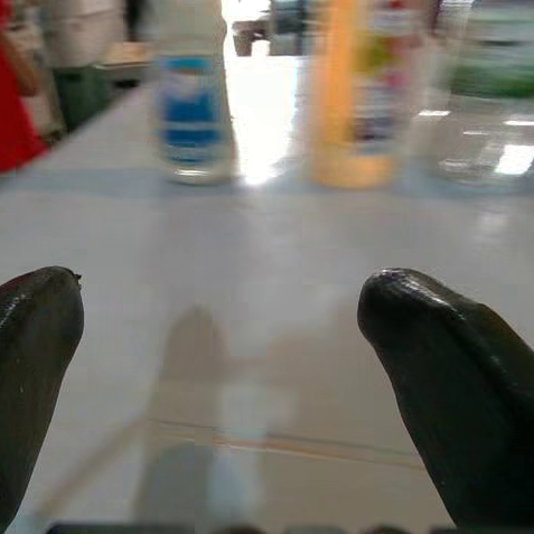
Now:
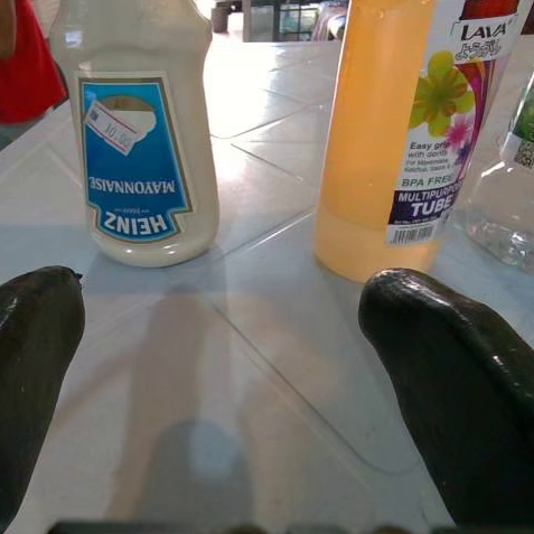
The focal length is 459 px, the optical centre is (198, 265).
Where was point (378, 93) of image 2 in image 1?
[338, 56]
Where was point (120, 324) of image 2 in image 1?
[177, 216]
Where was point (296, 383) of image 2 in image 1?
[289, 238]
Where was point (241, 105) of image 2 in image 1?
[265, 98]
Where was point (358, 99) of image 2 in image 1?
[327, 61]
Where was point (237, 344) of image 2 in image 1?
[253, 222]
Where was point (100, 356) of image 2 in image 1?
[165, 230]
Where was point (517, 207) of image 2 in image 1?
[446, 137]
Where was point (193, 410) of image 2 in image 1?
[224, 250]
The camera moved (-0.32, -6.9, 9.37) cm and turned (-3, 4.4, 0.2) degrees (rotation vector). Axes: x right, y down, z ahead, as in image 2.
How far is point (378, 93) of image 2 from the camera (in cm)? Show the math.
Same point in image 1: (338, 56)
Lens distortion: small
Corrected for the turn = (338, 56) rotated by (3, -4.4, -0.2) degrees = (303, 30)
Disparity in x = 303 − 378 = -75 px
Pixels from centre = 303 − 198 = 105 px
Depth = (focal length × move right − pixels from centre × move ahead) / disparity = (459 × (-0.32) − 105 × 9.37) / (-75) = (-146.88 − 983.85) / (-75) = -1130.73 / (-75) = 15.1 cm
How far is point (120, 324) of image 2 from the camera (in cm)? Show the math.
Same point in image 1: (177, 216)
Lens distortion: small
Corrected for the turn = (177, 216) rotated by (3, -4.4, -0.2) degrees = (141, 191)
Disparity in y = 191 − 324 = -133 px
Pixels from centre = 191 − 265 = -74 px
Depth = (focal length × move down − pixels from centre × move ahead) / disparity = (459 × (-6.9) − (-74) × 9.37) / (-133) = (-3167.1 − (-693.38)) / (-133) = -2473.72 / (-133) = 18.6 cm
